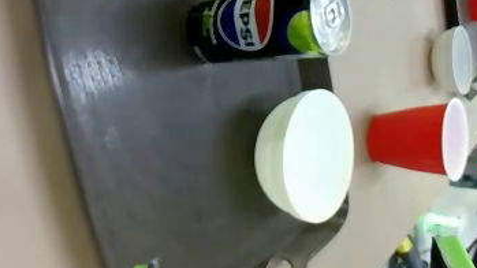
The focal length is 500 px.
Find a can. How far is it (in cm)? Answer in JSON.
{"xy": [263, 22], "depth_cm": 31.5}
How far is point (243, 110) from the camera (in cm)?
41.7
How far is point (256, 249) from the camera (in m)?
0.42
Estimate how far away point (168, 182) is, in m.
0.35
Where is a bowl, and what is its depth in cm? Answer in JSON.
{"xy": [305, 153], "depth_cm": 39.8}
